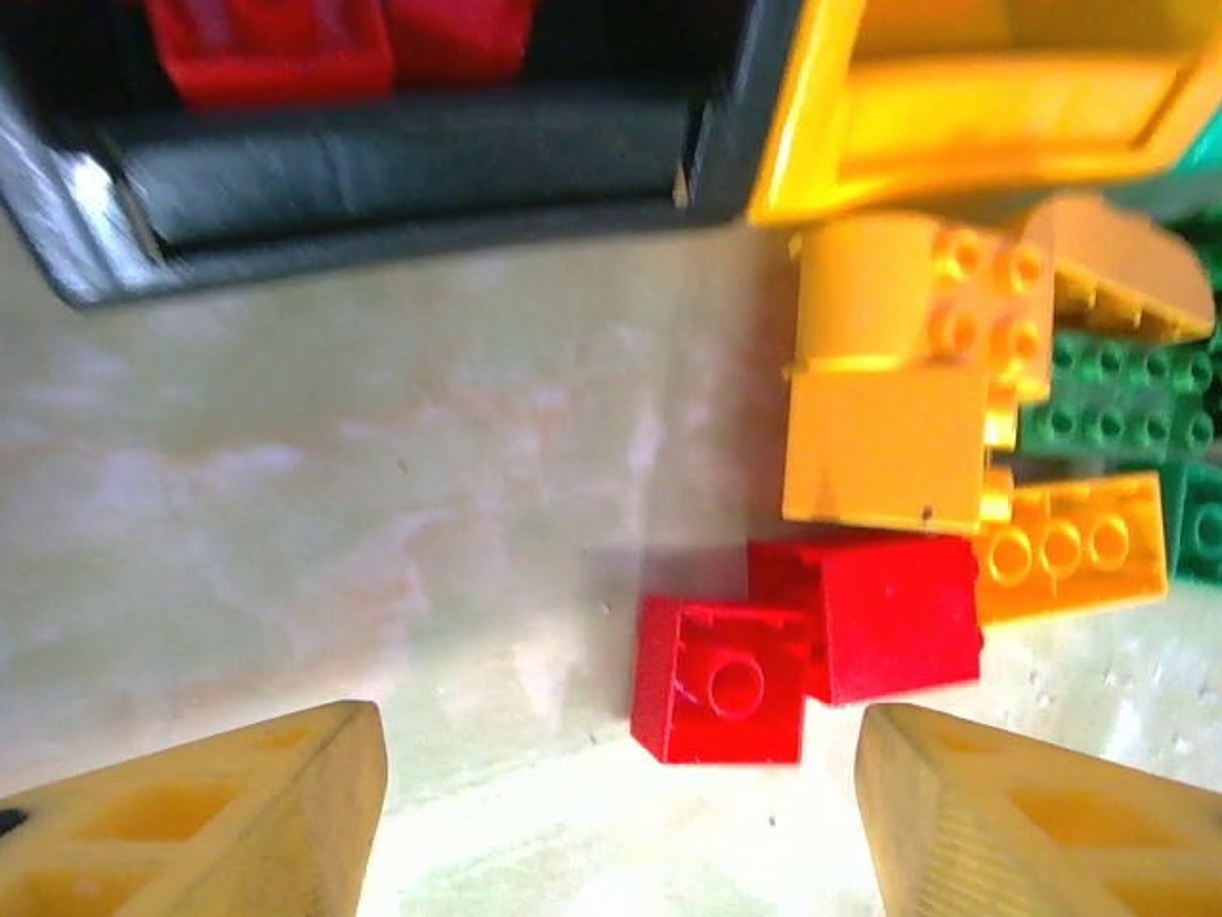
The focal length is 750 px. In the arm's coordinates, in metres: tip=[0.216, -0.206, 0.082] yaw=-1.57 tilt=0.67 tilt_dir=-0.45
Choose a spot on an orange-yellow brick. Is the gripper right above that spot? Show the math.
Orange-yellow brick: pixel (1079, 543)
Going straight down, the gripper lands at: (513, 620)
Gap right in the picture ≈ 0.136 m
Gap up in the picture ≈ 0.017 m
Picture right, in the arm's axes = (cos(yaw), sin(yaw)) = (cos(-1.57), sin(-1.57)) = (0.001, -1.000)
Picture up, in the arm's axes = (-sin(yaw), cos(yaw)) = (1.000, 0.001)
Move = gap right · picture right + gap up · picture up = 0.136 · (0.001, -1.000) + 0.017 · (1.000, 0.001) = (0.017, -0.136) m
Goal = tip + move = (0.216, -0.206) + (0.017, -0.136) = (0.233, -0.342) m
Distance to move = √(0.017² + (-0.136)²) = 0.137 m
Lined up (within 0.02 m)? 0.137 ≥ 0.02, so no
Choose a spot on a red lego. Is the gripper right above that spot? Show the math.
Red lego: pixel (718, 698)
Going straight down, the gripper lands at: (513, 620)
Gap right in the picture ≈ 0.038 m
Gap up in the picture ≈ -0.015 m
Picture right, in the arm's axes = (cos(yaw), sin(yaw)) = (cos(-1.57), sin(-1.57)) = (0.001, -1.000)
Picture up, in the arm's axes = (-sin(yaw), cos(yaw)) = (1.000, 0.001)
Move = gap right · picture right + gap up · picture up = 0.038 · (0.001, -1.000) + (-0.015) · (1.000, 0.001) = (-0.015, -0.038) m
Goal = tip + move = (0.216, -0.206) + (-0.015, -0.038) = (0.201, -0.244) m
Distance to move = √((-0.015)² + (-0.038)²) = 0.041 m
Lined up (within 0.02 m)? 0.041 ≥ 0.02, so no
